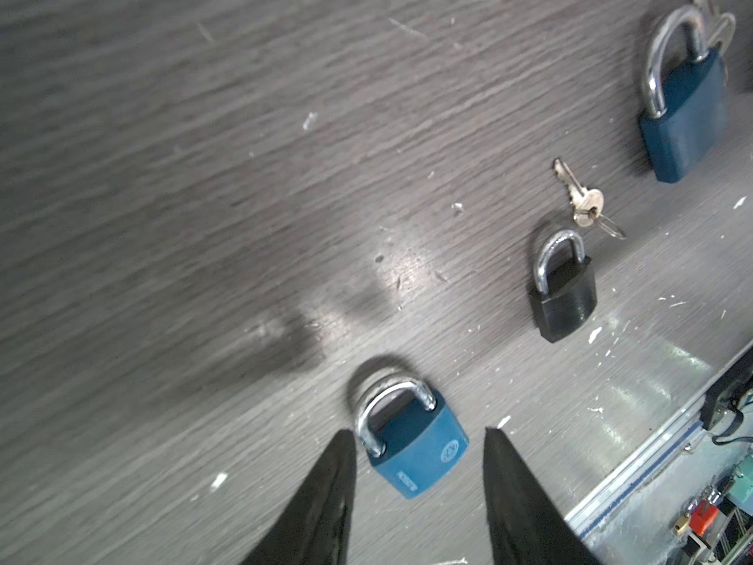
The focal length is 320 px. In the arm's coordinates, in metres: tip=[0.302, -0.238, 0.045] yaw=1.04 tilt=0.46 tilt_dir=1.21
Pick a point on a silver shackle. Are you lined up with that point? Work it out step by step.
Silver shackle: pixel (397, 381)
Spot straight below the gripper: (375, 379)
Gap right in the picture ≈ 0.008 m
Gap up in the picture ≈ -0.002 m
Picture right, in the arm's axes = (cos(yaw), sin(yaw)) = (cos(1.04), sin(1.04)) = (0.506, 0.862)
Picture up, in the arm's axes = (-sin(yaw), cos(yaw)) = (-0.862, 0.506)
Move = gap right · picture right + gap up · picture up = 0.008 · (0.506, 0.862) + (-0.002) · (-0.862, 0.506) = (0.006, 0.006) m
Goal = tip + move = (0.302, -0.238) + (0.006, 0.006) = (0.308, -0.232) m
Length of the move = √(0.006² + 0.006²) = 0.008 m
Lined up (within 0.02 m)? 0.008 < 0.02, so yes
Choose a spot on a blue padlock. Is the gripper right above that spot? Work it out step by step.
Blue padlock: pixel (420, 446)
Spot straight below the gripper: (375, 379)
Gap right in the picture ≈ 0.014 m
Gap up in the picture ≈ -0.029 m
Picture right, in the arm's axes = (cos(yaw), sin(yaw)) = (cos(1.04), sin(1.04)) = (0.506, 0.862)
Picture up, in the arm's axes = (-sin(yaw), cos(yaw)) = (-0.862, 0.506)
Move = gap right · picture right + gap up · picture up = 0.014 · (0.506, 0.862) + (-0.029) · (-0.862, 0.506) = (0.032, -0.003) m
Goal = tip + move = (0.302, -0.238) + (0.032, -0.003) = (0.334, -0.241) m
Length of the move = √(0.032² + (-0.003)²) = 0.032 m
Lined up (within 0.02 m)? 0.032 ≥ 0.02, so no
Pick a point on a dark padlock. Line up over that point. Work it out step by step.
Dark padlock: pixel (564, 293)
Spot straight below the gripper: (375, 379)
Gap right in the picture ≈ 0.084 m
Gap up in the picture ≈ 0.021 m
Picture right, in the arm's axes = (cos(yaw), sin(yaw)) = (cos(1.04), sin(1.04)) = (0.506, 0.862)
Picture up, in the arm's axes = (-sin(yaw), cos(yaw)) = (-0.862, 0.506)
Move = gap right · picture right + gap up · picture up = 0.084 · (0.506, 0.862) + 0.021 · (-0.862, 0.506) = (0.024, 0.083) m
Goal = tip + move = (0.302, -0.238) + (0.024, 0.083) = (0.326, -0.155) m
Length of the move = √(0.024² + 0.083²) = 0.086 m
Lined up already (within 0.02 m)? 0.086 ≥ 0.02, so no
